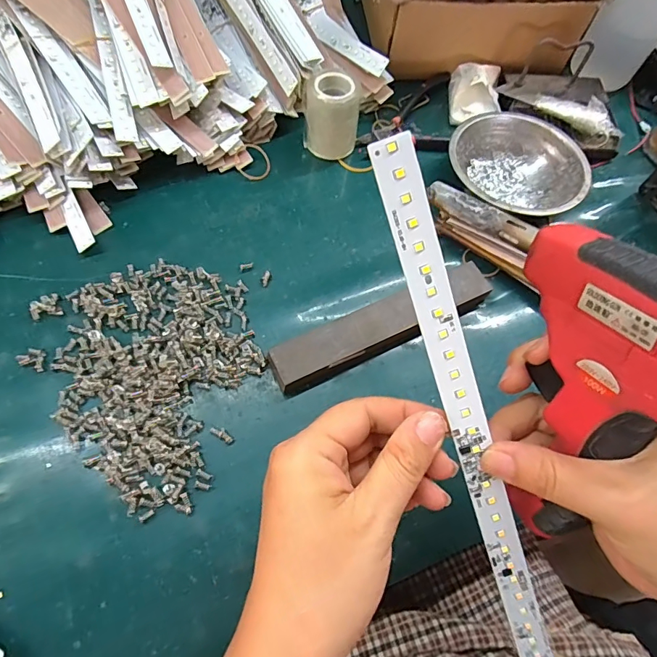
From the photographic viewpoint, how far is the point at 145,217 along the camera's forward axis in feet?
1.28

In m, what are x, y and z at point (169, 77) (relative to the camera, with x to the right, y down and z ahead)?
(-0.132, -0.208, 0.361)

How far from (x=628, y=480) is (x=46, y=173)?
1.479 ft

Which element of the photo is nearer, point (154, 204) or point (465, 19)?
point (154, 204)

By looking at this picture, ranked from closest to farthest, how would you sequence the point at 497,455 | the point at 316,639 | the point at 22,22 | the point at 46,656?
the point at 316,639 → the point at 497,455 → the point at 46,656 → the point at 22,22

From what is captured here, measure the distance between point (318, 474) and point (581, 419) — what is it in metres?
0.12

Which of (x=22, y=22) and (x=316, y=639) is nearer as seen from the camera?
(x=316, y=639)

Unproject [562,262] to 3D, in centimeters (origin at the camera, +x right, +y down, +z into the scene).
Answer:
(10.0, -2.8, 18.5)

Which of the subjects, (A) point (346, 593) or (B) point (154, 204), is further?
(B) point (154, 204)

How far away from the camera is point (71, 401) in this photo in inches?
12.37

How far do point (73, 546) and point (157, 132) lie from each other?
0.33 m

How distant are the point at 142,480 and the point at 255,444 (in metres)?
0.08

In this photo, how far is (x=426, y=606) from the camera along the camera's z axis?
38.0 centimetres

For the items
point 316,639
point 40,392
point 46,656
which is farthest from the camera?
point 40,392

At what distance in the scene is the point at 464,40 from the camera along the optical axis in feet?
1.52

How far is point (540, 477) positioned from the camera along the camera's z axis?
189 mm

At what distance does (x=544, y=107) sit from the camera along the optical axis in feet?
1.49

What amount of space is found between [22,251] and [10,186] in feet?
0.18

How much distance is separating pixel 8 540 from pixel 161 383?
13.3 cm

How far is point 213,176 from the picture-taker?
0.41 m

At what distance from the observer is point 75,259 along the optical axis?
0.37 metres

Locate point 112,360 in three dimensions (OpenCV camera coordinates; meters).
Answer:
(-0.160, 0.024, 0.322)

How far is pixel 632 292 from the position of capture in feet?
0.53
